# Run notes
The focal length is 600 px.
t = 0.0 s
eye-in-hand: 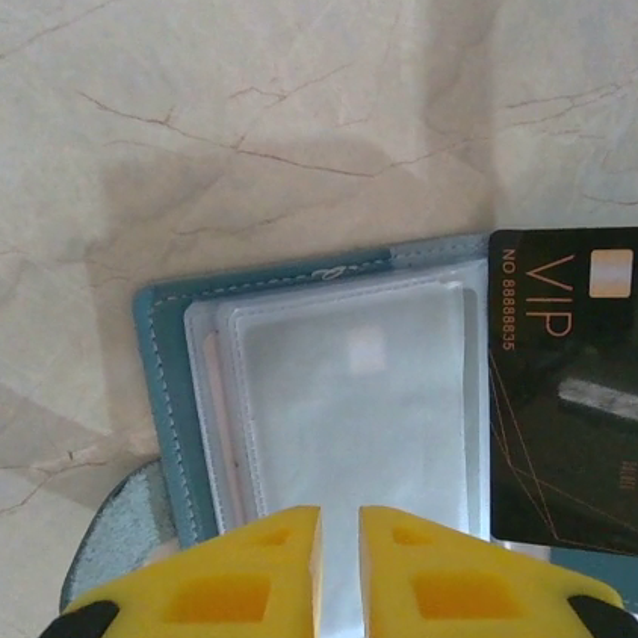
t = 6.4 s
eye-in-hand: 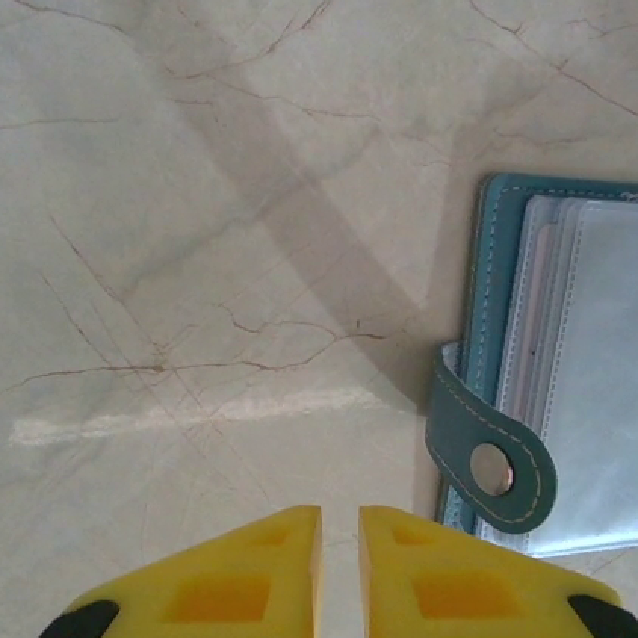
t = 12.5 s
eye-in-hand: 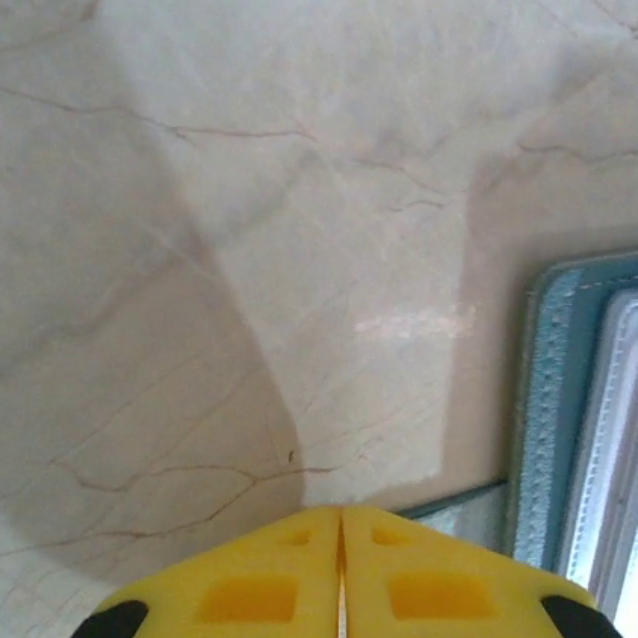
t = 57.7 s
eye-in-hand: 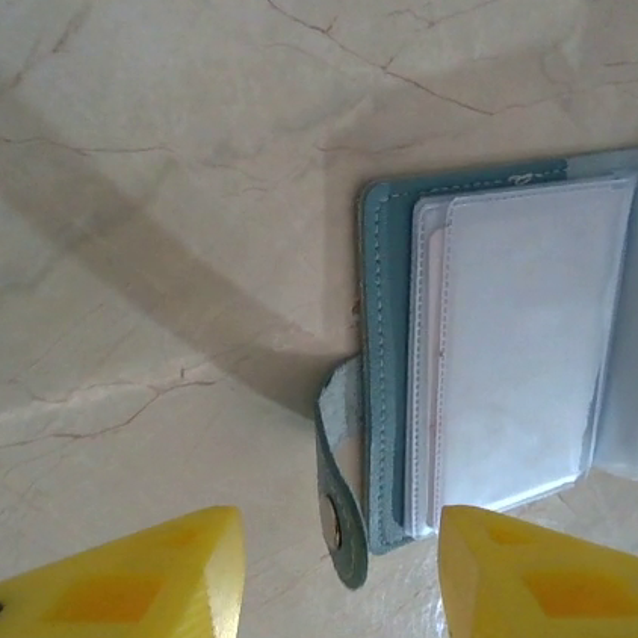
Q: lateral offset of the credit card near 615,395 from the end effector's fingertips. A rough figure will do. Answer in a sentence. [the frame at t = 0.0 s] The left-right offset of the credit card near 615,395 with respect to the end effector is 65 mm to the right.
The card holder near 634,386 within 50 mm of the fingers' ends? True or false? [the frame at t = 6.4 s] False
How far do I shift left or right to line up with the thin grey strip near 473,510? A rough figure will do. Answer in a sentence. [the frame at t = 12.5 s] The lateral shift required before the jaws line up with the thin grey strip near 473,510 is 24 mm to the right.
